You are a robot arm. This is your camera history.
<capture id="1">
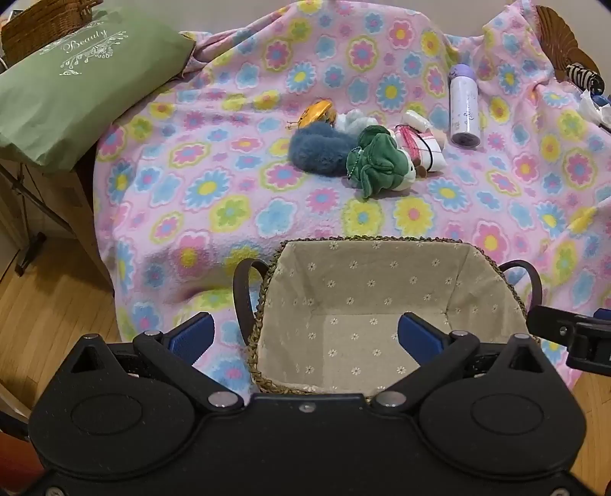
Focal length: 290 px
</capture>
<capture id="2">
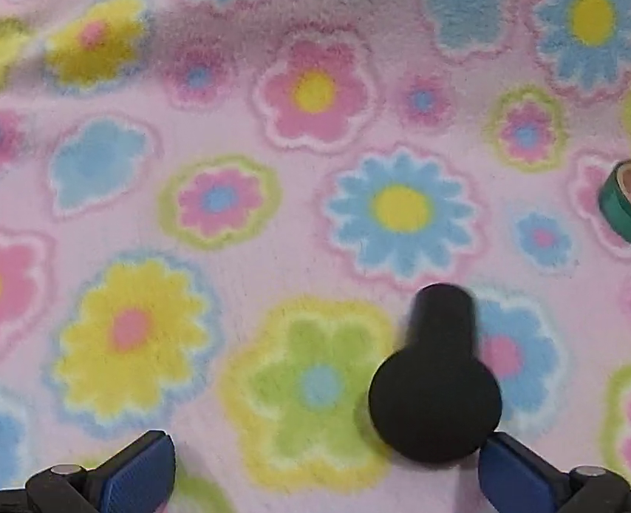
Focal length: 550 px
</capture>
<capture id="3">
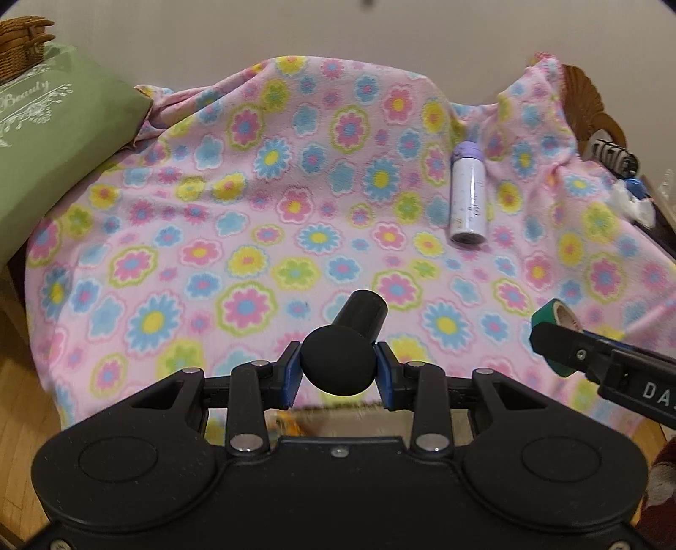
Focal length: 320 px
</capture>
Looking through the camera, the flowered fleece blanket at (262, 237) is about 44.2 cm away.
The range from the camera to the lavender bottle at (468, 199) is 48.0 cm.
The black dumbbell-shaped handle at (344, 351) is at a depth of 13.0 cm.
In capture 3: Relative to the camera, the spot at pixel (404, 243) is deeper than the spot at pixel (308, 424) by 23.3 cm.
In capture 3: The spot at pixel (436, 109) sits 47.7 cm from the camera.
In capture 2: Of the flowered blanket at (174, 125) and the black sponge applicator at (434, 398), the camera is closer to the black sponge applicator.
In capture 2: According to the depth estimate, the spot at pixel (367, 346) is 17.9 cm from the camera.
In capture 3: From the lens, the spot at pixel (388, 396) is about 10.5 cm away.
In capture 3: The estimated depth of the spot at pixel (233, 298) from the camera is 33.7 cm.
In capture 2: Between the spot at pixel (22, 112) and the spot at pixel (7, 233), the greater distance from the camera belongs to the spot at pixel (22, 112).
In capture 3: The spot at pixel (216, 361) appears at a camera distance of 27.6 cm.
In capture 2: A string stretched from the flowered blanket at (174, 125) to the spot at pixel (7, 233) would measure 9.1 cm.
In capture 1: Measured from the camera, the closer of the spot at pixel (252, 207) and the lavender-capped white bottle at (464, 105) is the spot at pixel (252, 207).
